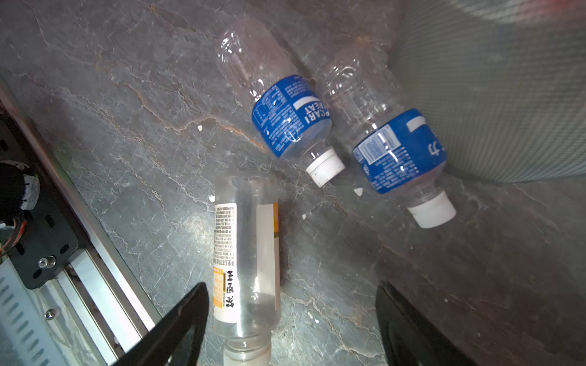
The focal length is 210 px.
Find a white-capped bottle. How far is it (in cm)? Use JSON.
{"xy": [291, 120], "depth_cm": 16.8}
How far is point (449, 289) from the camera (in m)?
0.200
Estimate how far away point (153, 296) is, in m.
0.216
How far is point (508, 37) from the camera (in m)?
0.107
